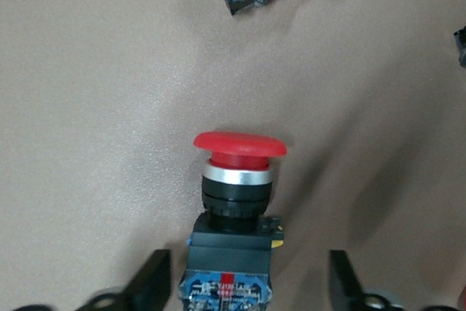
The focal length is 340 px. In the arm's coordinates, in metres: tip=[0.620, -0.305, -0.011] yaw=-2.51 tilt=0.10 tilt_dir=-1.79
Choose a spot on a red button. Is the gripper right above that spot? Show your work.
Red button: at (233, 244)
Spot straight below the gripper: (249, 263)
Error right in the image ≈ -0.007 m
Error up in the image ≈ 0.020 m
Image right, in the arm's axes = (cos(yaw), sin(yaw)) = (cos(-2.51), sin(-2.51)) = (-0.807, -0.590)
Image up, in the arm's axes = (-sin(yaw), cos(yaw)) = (0.590, -0.807)
Move = error right · image right + error up · image up = -0.007 · (-0.807, -0.590) + 0.020 · (0.590, -0.807) = (0.017, -0.012) m
New position = tip + move = (0.620, -0.305) + (0.017, -0.012) = (0.637, -0.317) m
Length of the move = √(0.017² + (-0.012)²) = 0.021 m
Lined up (within 0.02 m)? 0.021 ≥ 0.02, so no
